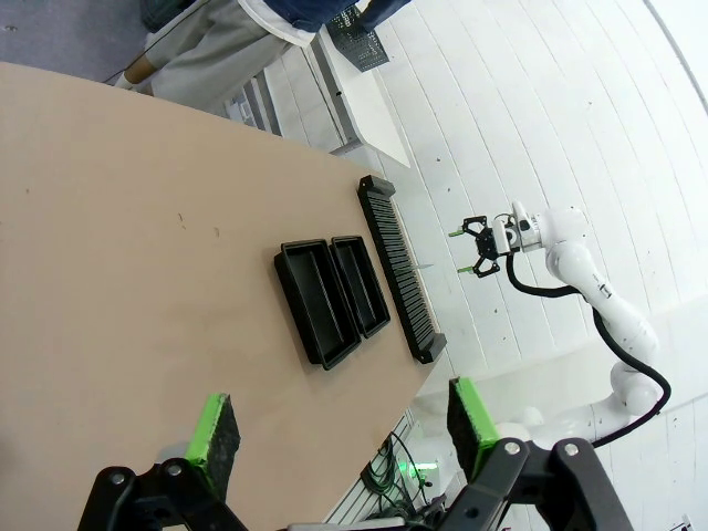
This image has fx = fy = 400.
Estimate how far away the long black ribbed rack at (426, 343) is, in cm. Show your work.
Physical size ≈ 47.9 cm
Opposite edges: (370, 176), (433, 359)
Apparent size = √((433 - 370)² + (359 - 176)²) = 194 px
Depth = focal length × physical size / apparent size = 400 × 47.9 / 194 = 98.8 cm
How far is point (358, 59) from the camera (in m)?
1.463
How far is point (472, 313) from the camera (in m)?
2.070
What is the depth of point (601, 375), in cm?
178.3
